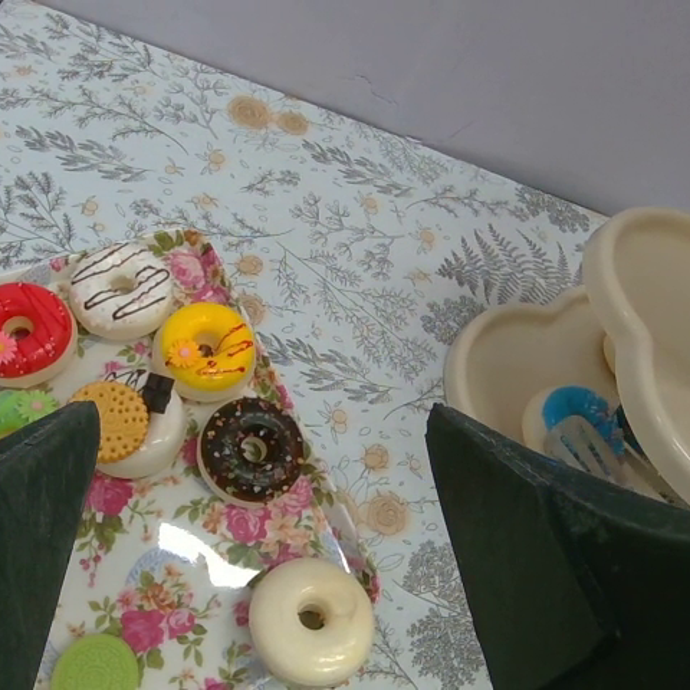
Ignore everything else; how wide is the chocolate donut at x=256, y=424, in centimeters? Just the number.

6.3

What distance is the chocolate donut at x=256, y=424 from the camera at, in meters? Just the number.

0.354

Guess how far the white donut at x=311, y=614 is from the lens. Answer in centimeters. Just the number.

31.5

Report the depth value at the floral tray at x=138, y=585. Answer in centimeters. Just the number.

32.7

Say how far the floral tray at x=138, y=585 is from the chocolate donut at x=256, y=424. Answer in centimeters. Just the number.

11.7

